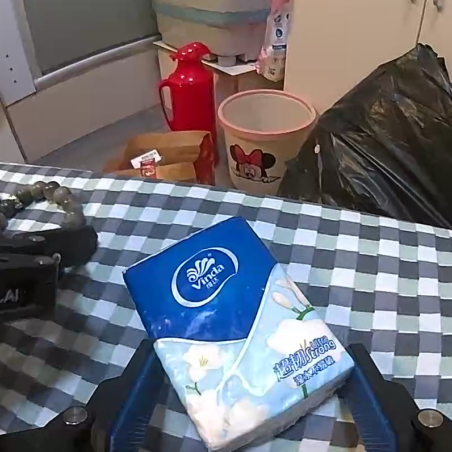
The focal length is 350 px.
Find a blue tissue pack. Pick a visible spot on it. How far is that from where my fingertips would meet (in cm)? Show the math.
Where the fingertips would meet: at (255, 353), depth ≈ 12.9 cm
Blue tissue pack: at (245, 350), depth ≈ 10.3 cm
Ahead = object depth - fingertip depth = 10.3 - 12.9 = -2.6 cm
Right of the fingertips ≈ -0.3 cm
Down from the fingertips ≈ -0.8 cm
Distance = sqrt(ahead^2 + right^2 + down^2) = sqrt((-2.6)^2 + (-0.3)^2 + (-0.8)^2) = 2.7 cm
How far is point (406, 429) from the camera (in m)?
0.071
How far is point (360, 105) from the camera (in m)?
0.572
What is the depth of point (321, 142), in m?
0.627
